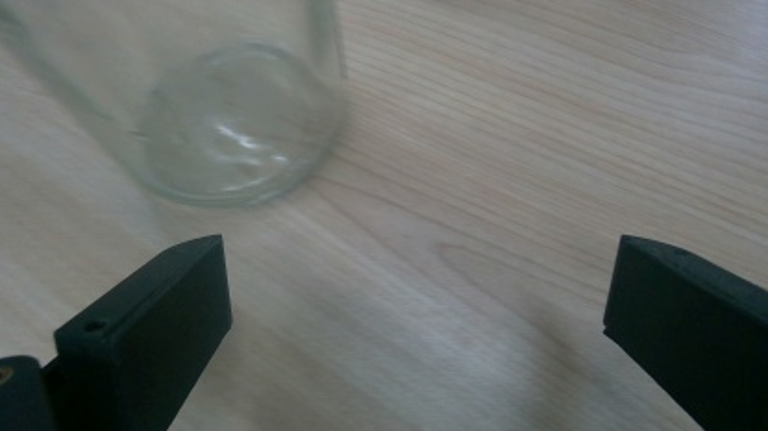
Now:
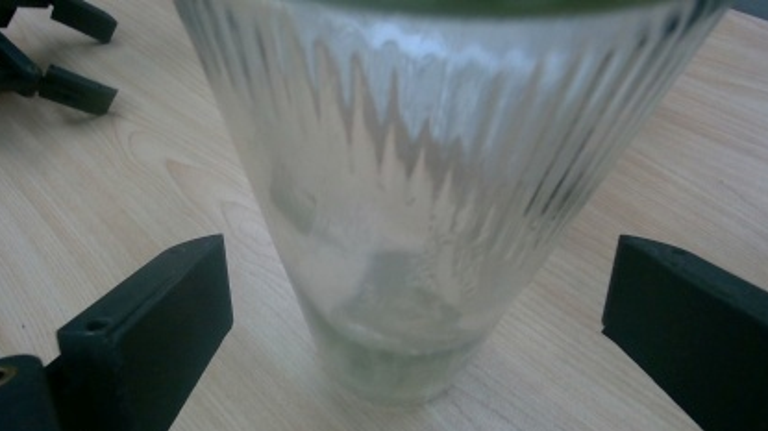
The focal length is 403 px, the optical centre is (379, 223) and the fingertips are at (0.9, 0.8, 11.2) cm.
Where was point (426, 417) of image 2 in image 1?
[280, 217]
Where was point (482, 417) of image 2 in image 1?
[366, 209]
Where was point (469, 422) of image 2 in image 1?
[349, 219]
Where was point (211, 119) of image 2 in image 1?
out of view
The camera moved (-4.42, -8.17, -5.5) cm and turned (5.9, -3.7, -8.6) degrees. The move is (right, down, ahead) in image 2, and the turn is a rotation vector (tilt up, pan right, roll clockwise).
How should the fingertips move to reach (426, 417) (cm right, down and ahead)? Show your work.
In image 1: (280, 217)
Lens distortion: small
With the camera's turn undone = (280, 217) rotated by (-5.9, 3.7, 8.6) degrees = (306, 246)
Disparity in y = 246 - 417 = -171 px
Pixels from centre = 246 - 223 = 23 px
Depth = (focal length * move down - pixels from centre * move ahead) / disparity = (403 * (-8.17) - 23 * (-5.5)) / (-171) = (-3292.51 - (-126.5)) / (-171) = -3166.01 / (-171) = 18.5 cm
Right of the camera = (x - centre x) * depth / focal length = (426 - 379) * 18.5 / 403 = 2.2 cm
Down from the camera = (y - centre y) * depth / focal length = (417 - 223) * 18.5 / 403 = 8.9 cm
Offset = (right, down, depth) - fingertips = (2.2, 8.9, 18.5) - (0.9, 0.8, 11.2) = (1.3, 8.1, 7.3) cm
Between the fingers? no
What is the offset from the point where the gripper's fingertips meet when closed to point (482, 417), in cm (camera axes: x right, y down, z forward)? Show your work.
In image 1: (366, 209)
Lens distortion: small
With the camera's turn undone = (366, 209) rotated by (-5.9, 3.7, 8.6) degrees = (391, 251)
Disparity in y = 251 - 417 = -166 px
Pixels from centre = 251 - 223 = 28 px
Depth = (focal length * move down - pixels from centre * move ahead) / disparity = (403 * (-8.17) - 28 * (-5.5)) / (-166) = (-3292.51 - (-154)) / (-166) = -3138.51 / (-166) = 18.9 cm
Right of the camera = (x - centre x) * depth / focal length = (482 - 379) * 18.9 / 403 = 4.8 cm
Down from the camera = (y - centre y) * depth / focal length = (417 - 223) * 18.9 / 403 = 9.1 cm
Offset = (right, down, depth) - fingertips = (4.8, 9.1, 18.9) - (0.9, 0.8, 11.2) = (3.9, 8.3, 7.7) cm
Between the fingers? no
